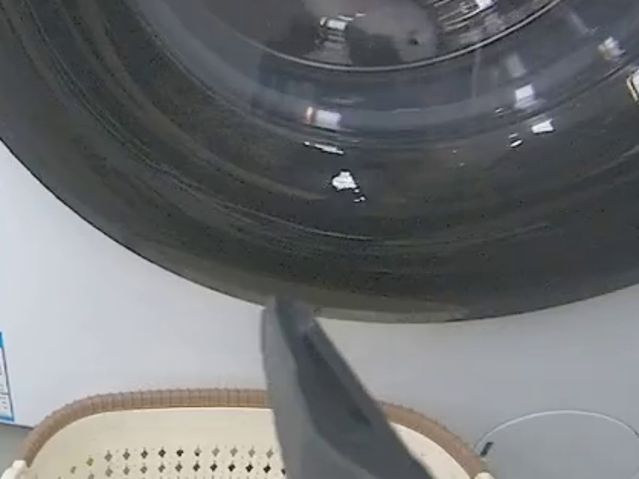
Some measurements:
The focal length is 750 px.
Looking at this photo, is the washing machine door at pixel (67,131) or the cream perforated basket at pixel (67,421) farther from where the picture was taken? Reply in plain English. The cream perforated basket, by depth.
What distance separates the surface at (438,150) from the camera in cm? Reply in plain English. The surface at (438,150) sits about 44.0 cm away.
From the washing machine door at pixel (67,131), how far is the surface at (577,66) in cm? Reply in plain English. About 27.5 cm, straight-line.
